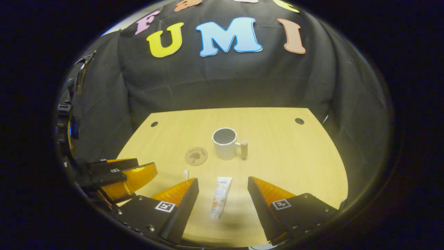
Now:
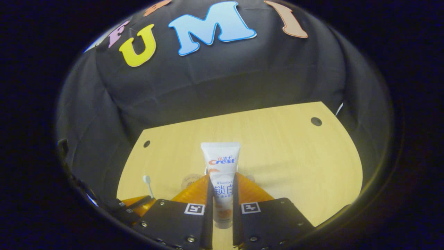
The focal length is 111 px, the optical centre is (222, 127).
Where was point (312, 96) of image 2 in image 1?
[300, 103]
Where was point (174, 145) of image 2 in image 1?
[181, 126]
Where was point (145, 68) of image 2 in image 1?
[167, 60]
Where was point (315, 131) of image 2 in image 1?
[298, 130]
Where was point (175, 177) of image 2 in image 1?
[178, 150]
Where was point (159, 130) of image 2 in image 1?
[166, 115]
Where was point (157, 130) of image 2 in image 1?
[165, 114]
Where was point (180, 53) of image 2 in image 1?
[201, 54]
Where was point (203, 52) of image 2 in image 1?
[219, 57]
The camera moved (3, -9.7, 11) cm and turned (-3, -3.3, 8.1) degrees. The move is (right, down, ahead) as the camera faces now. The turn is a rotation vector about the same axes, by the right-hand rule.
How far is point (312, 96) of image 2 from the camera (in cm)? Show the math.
Same point in image 1: (300, 103)
Lens distortion: too large to triangulate
Depth ≈ 44.6 cm
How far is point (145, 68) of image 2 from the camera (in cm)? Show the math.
Same point in image 1: (167, 60)
Lens distortion: too large to triangulate
Depth ≈ 40.6 cm
